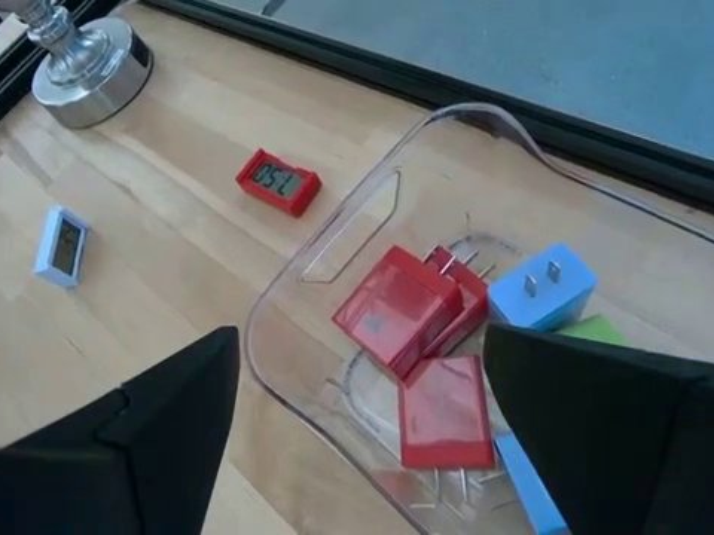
Must the jaws be moved left so they line up with the blue block at [537, 305]? (yes/no)
Answer:
no
what's the forward distance to the blue block at [537, 305] from the fingertips along the approach axis
(in cm) Use a full sentence.
Answer:
For the fingertips to be even with the blue block at [537, 305], the arm must advance 11 cm.
